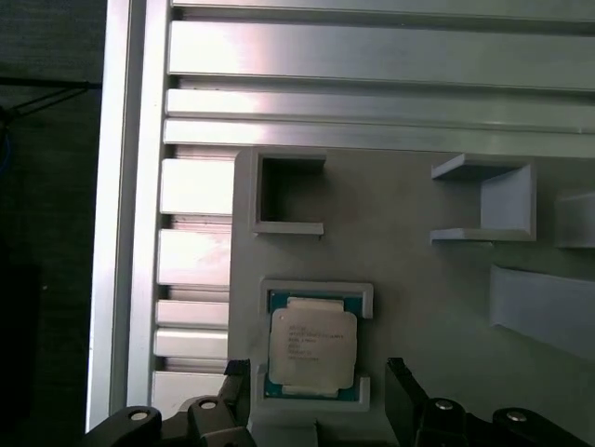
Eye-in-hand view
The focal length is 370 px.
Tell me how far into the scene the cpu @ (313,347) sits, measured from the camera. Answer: Roughly 18.4 cm.
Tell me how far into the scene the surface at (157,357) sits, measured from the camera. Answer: Roughly 20.9 cm.
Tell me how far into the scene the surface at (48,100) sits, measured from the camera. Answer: Roughly 98.1 cm.
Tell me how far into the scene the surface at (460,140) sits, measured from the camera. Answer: Roughly 20.8 cm.
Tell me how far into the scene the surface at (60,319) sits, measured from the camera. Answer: Roughly 104.8 cm.
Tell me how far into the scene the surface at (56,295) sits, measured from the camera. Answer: Roughly 105.2 cm.
